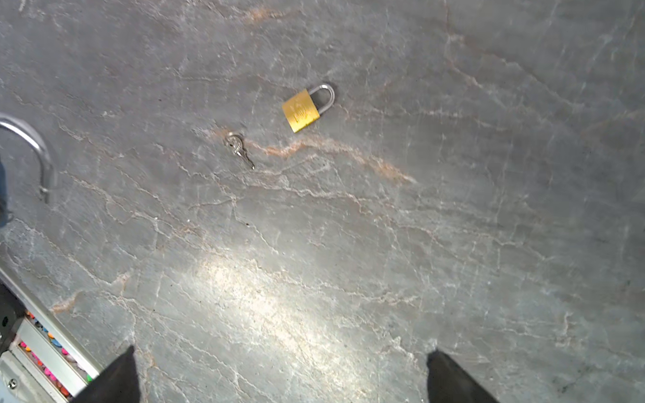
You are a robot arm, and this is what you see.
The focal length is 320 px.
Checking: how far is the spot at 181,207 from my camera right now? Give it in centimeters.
28.2 centimeters
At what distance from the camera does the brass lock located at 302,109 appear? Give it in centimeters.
25.5 centimeters
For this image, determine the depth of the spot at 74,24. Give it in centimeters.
29.4 centimeters
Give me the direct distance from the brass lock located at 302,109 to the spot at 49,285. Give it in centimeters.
30.8 centimeters
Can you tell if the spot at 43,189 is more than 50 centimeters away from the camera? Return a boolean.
false
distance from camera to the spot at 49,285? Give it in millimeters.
304 millimeters
